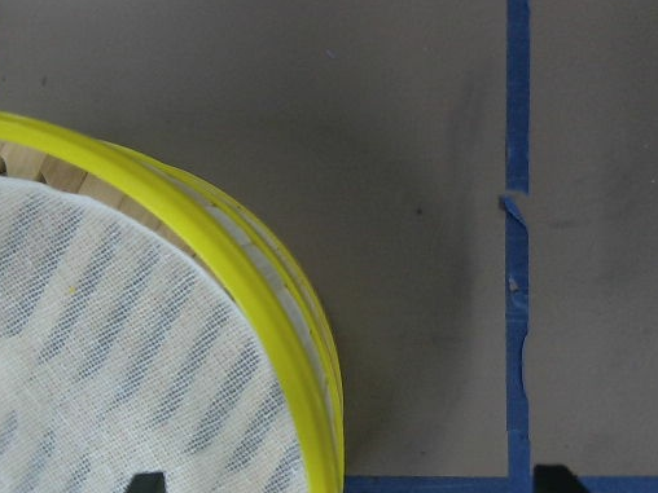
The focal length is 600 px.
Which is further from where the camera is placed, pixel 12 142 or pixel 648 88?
pixel 648 88

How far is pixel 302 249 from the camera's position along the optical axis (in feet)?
0.892

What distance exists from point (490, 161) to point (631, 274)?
0.080 metres

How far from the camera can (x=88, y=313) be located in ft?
0.594

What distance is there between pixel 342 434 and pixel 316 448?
0.376ft

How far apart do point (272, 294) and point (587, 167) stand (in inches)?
6.86

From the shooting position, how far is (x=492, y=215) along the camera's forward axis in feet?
0.884

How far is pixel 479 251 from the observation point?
270 mm

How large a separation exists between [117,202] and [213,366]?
0.056m

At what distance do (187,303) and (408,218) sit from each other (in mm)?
126

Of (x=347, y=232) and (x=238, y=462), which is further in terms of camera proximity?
(x=347, y=232)

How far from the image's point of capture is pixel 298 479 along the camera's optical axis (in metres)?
0.178

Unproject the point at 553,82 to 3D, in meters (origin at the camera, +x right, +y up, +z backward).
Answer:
(0.098, 0.072, -0.267)

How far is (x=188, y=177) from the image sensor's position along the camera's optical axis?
0.264 m

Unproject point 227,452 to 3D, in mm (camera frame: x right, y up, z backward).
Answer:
(-32, -64, -183)

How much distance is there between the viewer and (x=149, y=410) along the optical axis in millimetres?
185

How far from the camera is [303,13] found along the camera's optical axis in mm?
268

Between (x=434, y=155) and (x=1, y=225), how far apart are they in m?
0.176

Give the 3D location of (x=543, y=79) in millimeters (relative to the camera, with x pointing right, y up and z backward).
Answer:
(93, 73, -267)

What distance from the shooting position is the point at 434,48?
0.878 ft

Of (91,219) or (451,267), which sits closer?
(91,219)
